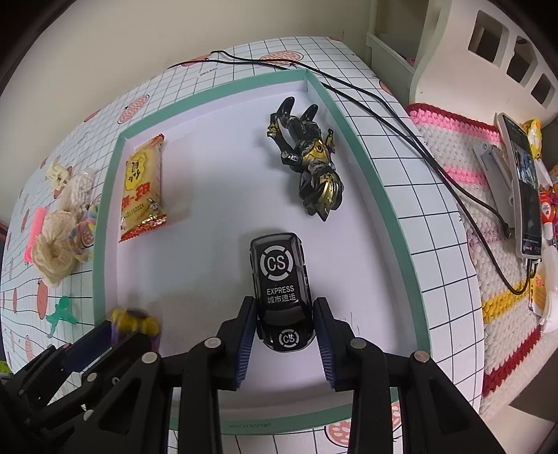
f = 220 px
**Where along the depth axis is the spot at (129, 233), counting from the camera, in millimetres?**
148 mm

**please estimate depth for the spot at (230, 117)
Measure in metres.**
0.192 m

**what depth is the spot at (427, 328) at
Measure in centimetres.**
9.6 cm

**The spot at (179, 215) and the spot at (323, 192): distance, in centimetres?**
11.8 cm

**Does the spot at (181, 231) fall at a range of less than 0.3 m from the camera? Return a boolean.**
true

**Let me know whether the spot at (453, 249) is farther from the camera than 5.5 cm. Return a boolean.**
true

